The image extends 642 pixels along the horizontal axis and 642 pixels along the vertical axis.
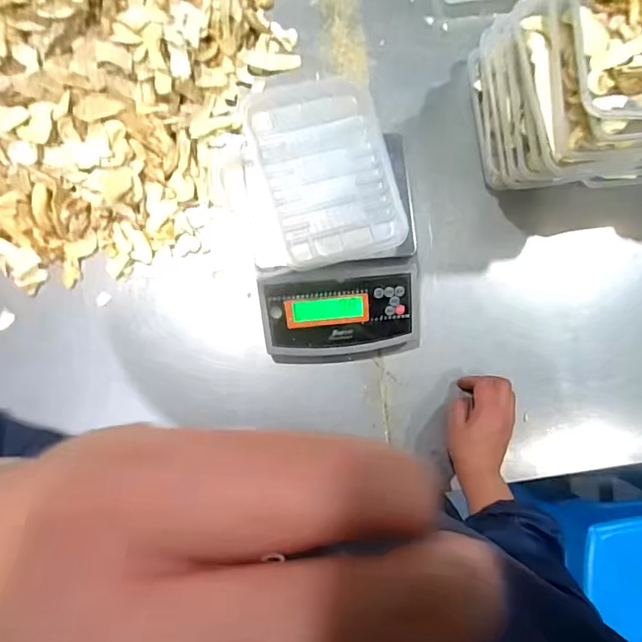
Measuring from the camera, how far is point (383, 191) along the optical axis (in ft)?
1.790

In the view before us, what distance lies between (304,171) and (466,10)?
1.167 ft

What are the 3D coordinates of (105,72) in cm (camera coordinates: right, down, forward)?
(-22.5, -25.8, 60.0)

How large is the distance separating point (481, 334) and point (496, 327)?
2.3 centimetres

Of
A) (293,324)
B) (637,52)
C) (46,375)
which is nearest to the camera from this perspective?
(637,52)

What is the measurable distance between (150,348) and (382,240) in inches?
12.85

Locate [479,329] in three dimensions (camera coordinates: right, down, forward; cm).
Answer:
(21.7, 1.6, 64.2)

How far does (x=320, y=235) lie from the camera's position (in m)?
0.542

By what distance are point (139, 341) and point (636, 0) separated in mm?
632

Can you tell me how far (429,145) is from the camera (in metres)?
0.674

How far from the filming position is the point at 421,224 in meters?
0.659

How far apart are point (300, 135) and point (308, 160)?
2.6cm

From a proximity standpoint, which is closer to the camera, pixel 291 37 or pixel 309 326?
pixel 309 326

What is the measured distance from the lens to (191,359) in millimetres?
648

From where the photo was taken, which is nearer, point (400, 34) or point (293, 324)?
point (293, 324)

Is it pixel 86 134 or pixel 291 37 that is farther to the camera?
pixel 291 37

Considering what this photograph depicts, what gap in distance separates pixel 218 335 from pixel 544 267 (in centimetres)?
44.8

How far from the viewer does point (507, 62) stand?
0.572m

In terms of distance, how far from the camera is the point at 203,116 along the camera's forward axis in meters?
0.659

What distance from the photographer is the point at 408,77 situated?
68.2 centimetres

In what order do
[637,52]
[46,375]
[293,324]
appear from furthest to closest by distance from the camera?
1. [46,375]
2. [293,324]
3. [637,52]

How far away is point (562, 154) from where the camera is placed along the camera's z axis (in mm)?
516

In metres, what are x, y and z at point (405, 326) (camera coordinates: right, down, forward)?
(0.107, 0.011, 0.594)
